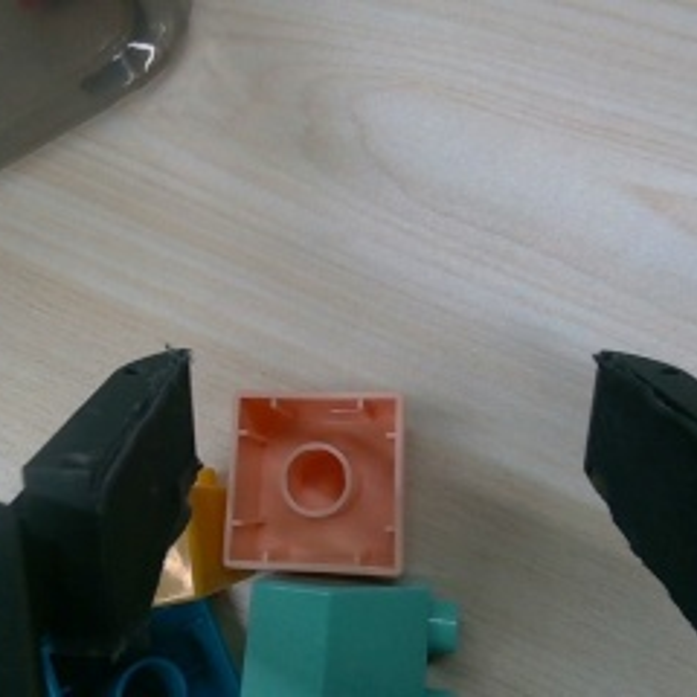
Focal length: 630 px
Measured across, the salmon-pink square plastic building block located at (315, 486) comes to 3.1 cm.
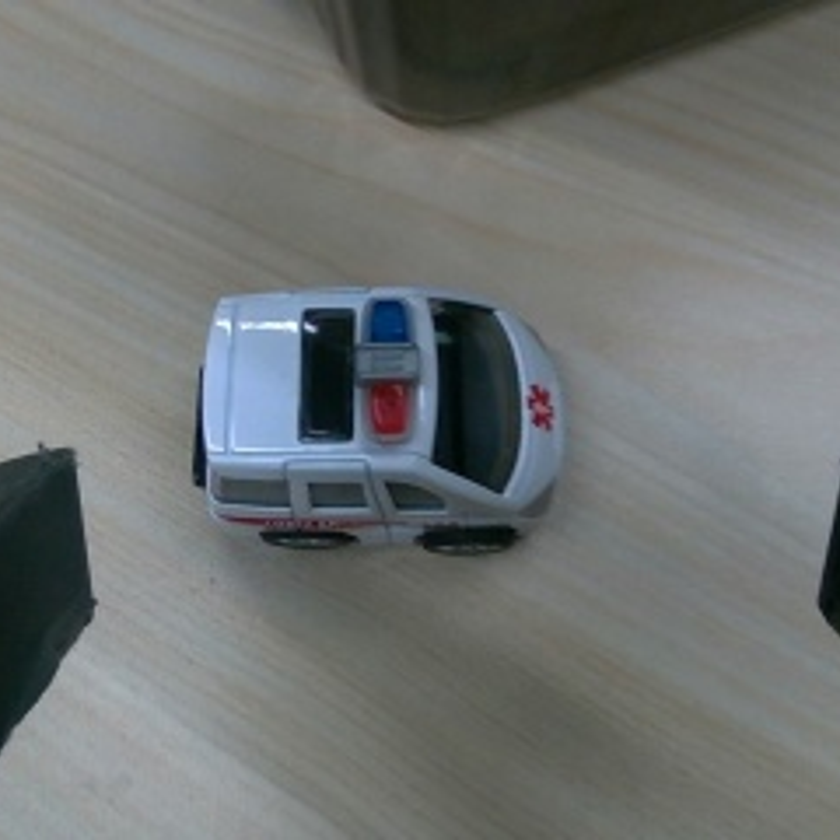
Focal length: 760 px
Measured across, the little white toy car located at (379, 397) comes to 5.7 cm.
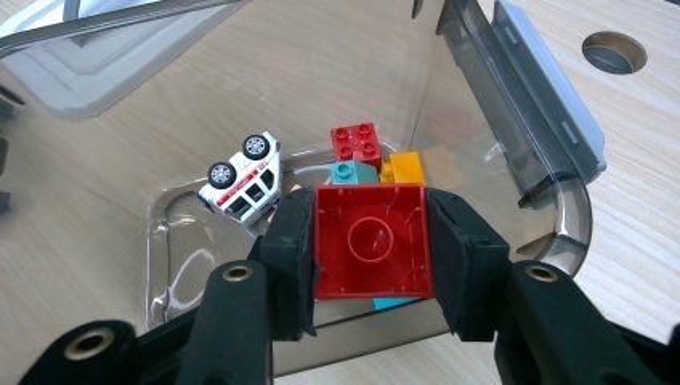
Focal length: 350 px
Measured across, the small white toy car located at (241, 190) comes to 5.1 cm.
